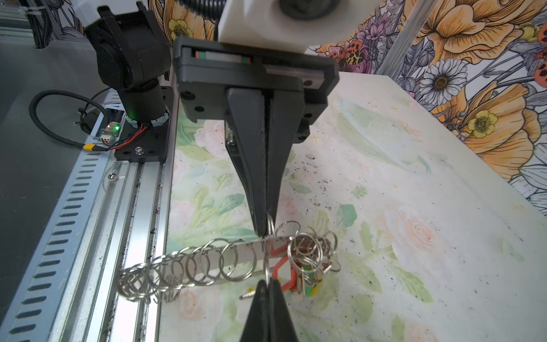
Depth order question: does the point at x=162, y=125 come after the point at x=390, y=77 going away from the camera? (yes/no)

No.

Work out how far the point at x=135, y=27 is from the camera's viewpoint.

Approximately 240mm.

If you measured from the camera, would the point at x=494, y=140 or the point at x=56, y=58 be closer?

The point at x=56, y=58.

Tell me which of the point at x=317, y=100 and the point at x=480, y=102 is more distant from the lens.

The point at x=480, y=102.

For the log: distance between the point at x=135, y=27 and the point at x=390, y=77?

Approximately 837mm.

